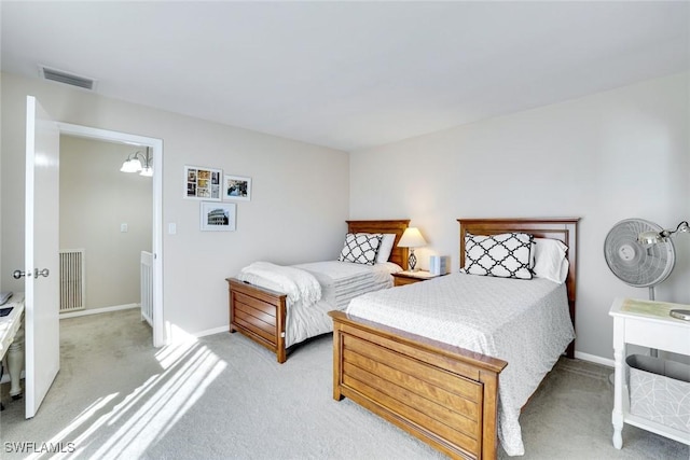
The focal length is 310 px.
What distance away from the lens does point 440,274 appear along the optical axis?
3480 millimetres

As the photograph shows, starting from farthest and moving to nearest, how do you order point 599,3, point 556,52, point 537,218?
point 537,218 → point 556,52 → point 599,3

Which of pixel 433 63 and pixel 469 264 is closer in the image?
pixel 433 63

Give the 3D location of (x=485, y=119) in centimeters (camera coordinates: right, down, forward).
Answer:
(150, -118, 331)

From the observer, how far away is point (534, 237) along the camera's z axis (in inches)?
115

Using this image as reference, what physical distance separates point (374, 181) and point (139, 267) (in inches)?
143

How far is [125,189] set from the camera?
4398mm

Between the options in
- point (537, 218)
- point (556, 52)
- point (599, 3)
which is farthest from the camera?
point (537, 218)

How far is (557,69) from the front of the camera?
7.38 feet

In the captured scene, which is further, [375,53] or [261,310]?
[261,310]

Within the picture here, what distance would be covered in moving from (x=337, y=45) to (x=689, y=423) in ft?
9.16

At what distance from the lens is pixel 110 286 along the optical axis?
4.27 metres

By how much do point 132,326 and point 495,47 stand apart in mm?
4431

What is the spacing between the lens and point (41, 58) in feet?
6.97

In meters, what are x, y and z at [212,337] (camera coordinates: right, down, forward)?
(-1.40, 1.15, 3.30)

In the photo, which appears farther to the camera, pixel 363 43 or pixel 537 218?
pixel 537 218

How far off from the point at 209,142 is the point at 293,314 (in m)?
2.08

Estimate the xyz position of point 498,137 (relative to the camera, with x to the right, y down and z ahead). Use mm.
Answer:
(1605, -968, 3242)

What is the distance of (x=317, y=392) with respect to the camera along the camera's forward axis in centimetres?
222

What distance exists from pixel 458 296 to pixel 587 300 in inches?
58.8

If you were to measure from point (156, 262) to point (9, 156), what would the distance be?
132 centimetres

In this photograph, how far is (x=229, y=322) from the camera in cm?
354

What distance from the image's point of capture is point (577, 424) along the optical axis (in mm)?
1880
